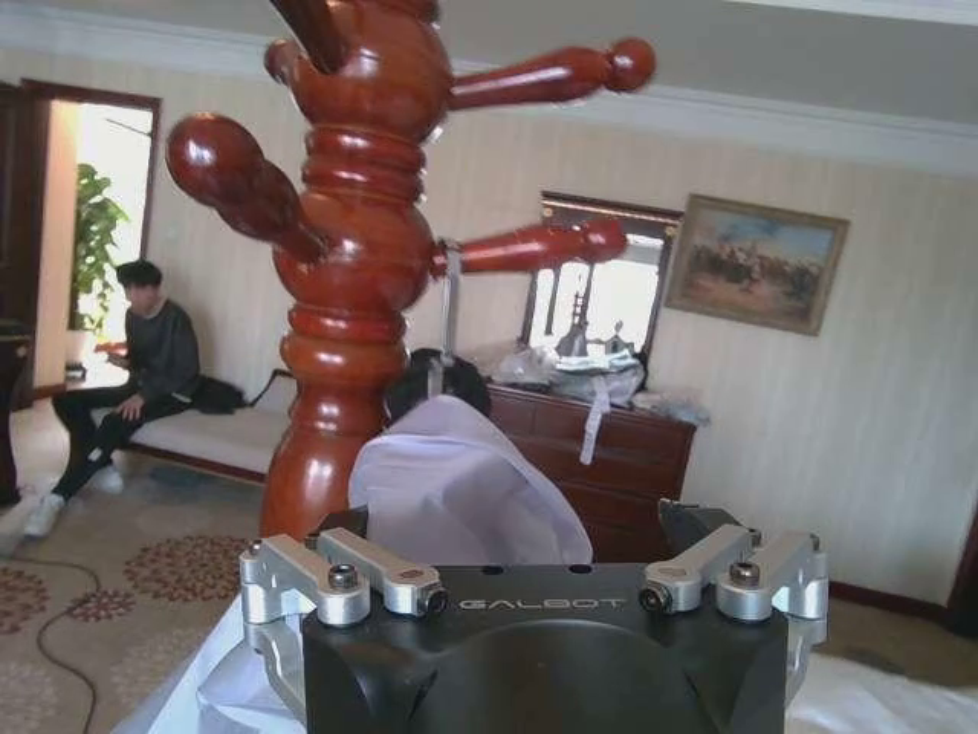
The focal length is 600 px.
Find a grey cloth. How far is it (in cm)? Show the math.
Pixel: (164, 360)
Edge pixels: (158, 312), (168, 394)
Apparent size = √((168 - 158)² + (394 - 312)²) = 83 px
Real size ≈ 44.5 cm
Depth = focal length × real size / apparent size = 600 × 44.5 / 83 = 321.7 cm
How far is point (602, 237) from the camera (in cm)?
36.9
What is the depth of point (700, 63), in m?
2.786
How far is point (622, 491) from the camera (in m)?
2.974
